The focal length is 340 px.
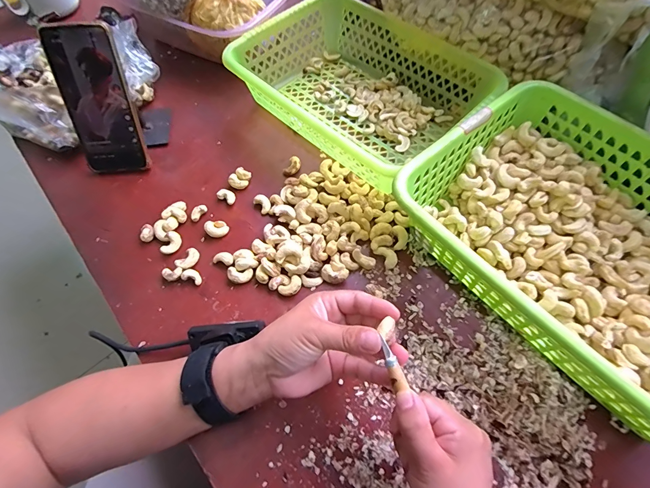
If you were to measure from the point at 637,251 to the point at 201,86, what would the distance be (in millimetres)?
646

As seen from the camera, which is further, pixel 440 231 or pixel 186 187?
pixel 186 187

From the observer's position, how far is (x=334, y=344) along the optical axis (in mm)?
251

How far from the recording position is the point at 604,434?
1.004 feet

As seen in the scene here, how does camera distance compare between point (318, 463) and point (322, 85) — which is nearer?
point (318, 463)

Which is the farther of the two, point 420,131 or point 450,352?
point 420,131

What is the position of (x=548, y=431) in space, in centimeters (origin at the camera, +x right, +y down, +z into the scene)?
(19.8, 16.6, 29.8)

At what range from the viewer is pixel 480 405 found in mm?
304

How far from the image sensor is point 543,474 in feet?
0.929

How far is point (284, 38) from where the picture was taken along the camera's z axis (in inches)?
20.35

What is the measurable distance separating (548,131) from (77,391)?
0.568 metres

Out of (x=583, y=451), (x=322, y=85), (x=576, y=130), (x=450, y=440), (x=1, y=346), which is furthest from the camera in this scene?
(x=1, y=346)

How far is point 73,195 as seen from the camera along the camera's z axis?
17.33 inches

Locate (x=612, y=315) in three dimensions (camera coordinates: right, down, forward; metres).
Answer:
(0.294, 0.073, 0.344)

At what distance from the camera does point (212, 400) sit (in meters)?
0.263

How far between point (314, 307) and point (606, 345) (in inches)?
10.94

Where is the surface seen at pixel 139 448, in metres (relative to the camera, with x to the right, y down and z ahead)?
(-0.149, 0.164, 0.269)

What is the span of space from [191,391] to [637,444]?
38.8 cm

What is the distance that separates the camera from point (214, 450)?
0.976 ft

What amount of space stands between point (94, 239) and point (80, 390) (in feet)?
0.643

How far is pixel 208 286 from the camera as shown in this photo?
37.8 centimetres

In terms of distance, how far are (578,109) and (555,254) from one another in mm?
177

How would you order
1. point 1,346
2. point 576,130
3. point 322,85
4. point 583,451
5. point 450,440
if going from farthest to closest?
point 1,346 → point 322,85 → point 576,130 → point 583,451 → point 450,440
